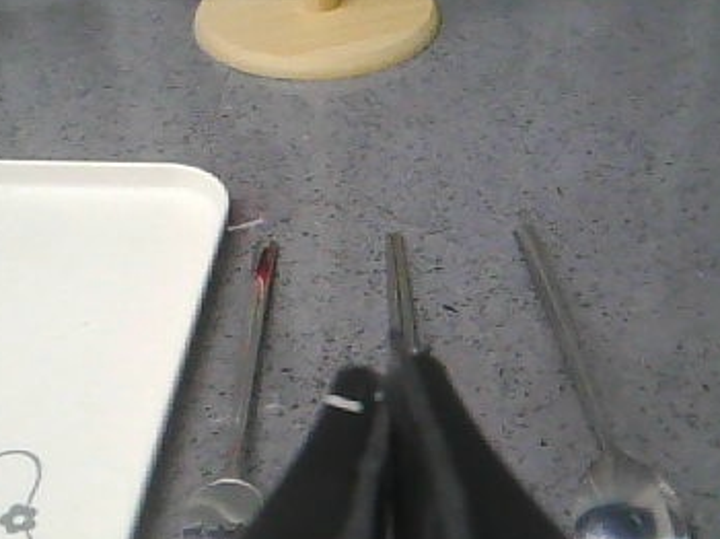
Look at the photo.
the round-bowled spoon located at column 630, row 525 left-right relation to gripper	right
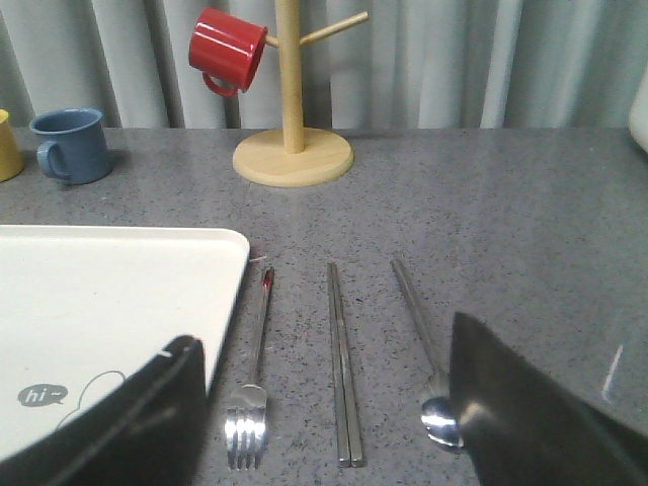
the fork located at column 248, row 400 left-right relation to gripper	left
